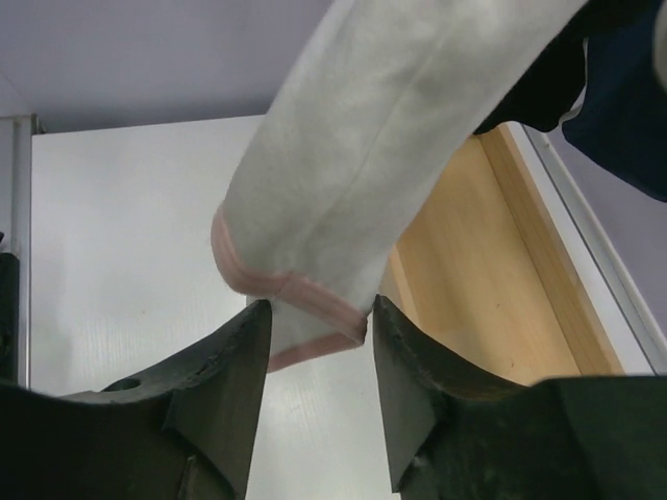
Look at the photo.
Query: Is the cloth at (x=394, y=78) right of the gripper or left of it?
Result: right
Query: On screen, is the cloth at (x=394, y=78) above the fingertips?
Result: yes
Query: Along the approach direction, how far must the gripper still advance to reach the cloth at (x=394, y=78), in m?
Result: 0.034
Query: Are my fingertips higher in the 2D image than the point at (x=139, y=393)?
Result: yes
